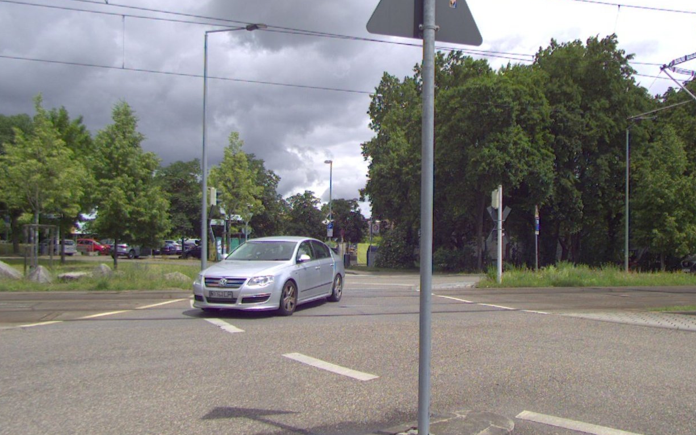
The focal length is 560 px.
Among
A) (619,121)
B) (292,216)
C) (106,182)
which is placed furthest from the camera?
(292,216)

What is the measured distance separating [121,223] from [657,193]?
98.3 ft

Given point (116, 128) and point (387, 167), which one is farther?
point (387, 167)

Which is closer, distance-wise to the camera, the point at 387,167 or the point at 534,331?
the point at 534,331

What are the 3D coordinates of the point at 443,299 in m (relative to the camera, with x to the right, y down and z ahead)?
(2.20, 1.83, 12.90)

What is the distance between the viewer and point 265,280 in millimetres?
10105

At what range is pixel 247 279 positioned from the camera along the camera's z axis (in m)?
10.0

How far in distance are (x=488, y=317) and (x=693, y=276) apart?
15.3 m

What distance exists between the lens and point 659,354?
713cm

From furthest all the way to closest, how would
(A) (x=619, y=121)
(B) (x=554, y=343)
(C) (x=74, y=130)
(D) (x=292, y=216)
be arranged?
(D) (x=292, y=216)
(A) (x=619, y=121)
(C) (x=74, y=130)
(B) (x=554, y=343)

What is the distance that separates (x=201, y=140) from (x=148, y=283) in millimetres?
5578

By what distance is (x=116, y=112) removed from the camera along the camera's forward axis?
29.5 metres

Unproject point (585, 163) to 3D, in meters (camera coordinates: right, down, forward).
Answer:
(16.29, -3.52, 38.36)

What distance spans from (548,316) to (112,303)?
8.42 metres

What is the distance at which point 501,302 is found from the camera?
1210 cm

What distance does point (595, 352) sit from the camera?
714 centimetres

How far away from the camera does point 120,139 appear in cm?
2804

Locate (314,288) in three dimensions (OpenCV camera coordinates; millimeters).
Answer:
(-706, 1420, 11637)

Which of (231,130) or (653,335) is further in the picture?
(231,130)

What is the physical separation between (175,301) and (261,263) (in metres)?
2.52

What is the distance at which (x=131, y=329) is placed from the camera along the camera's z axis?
314 inches

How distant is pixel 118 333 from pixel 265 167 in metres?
41.7

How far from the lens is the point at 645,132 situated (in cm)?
3770
